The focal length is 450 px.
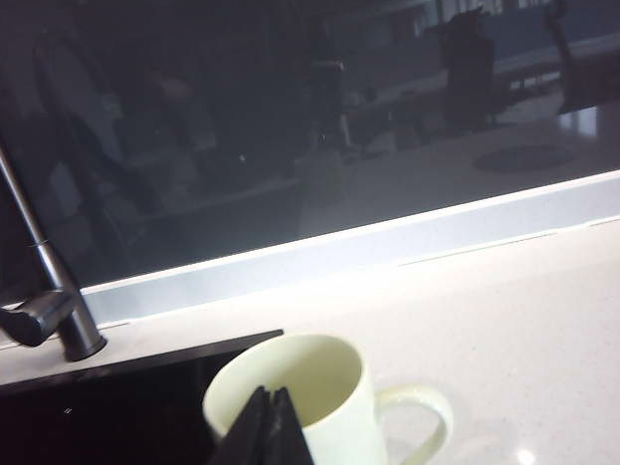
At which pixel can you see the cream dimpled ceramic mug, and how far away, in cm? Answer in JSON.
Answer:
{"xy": [300, 395], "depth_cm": 27.5}

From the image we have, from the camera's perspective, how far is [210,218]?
0.572m

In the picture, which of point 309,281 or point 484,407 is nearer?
point 484,407

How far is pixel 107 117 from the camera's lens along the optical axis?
0.535 meters

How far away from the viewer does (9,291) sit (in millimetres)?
613

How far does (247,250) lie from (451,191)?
265 millimetres

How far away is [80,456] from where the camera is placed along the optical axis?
359mm

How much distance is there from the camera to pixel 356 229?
1.823 ft

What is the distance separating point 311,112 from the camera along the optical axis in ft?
1.730

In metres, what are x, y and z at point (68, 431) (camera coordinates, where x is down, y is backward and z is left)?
(0.173, -0.398, 0.210)

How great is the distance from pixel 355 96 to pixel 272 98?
0.097 meters

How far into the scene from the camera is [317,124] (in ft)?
1.744

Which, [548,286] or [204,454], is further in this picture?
[548,286]

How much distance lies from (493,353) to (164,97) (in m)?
0.436

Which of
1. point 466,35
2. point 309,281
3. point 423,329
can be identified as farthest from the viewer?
point 309,281

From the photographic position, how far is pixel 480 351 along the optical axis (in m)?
0.368

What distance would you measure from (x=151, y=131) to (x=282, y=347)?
0.367 metres

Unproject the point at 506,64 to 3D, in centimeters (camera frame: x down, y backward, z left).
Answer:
(-18.7, -50.3, -21.8)
